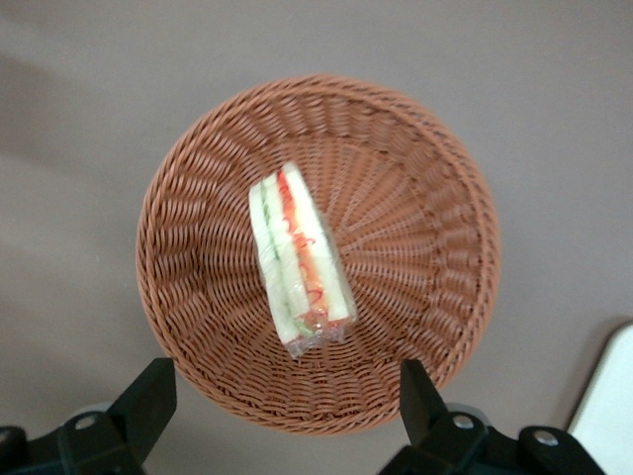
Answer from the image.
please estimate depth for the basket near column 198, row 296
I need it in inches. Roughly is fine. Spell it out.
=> fourteen inches
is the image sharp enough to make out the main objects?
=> yes, slightly soft but clear
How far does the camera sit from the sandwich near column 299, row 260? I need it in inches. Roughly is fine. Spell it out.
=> ten inches
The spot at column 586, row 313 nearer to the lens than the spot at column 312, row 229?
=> no
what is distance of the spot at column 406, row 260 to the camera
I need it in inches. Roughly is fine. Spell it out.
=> fourteen inches
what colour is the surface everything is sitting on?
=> grey
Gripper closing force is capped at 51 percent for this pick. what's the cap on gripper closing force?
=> 51 percent
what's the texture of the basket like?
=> It has a woven wicker texture with strands radiating out from the middle.
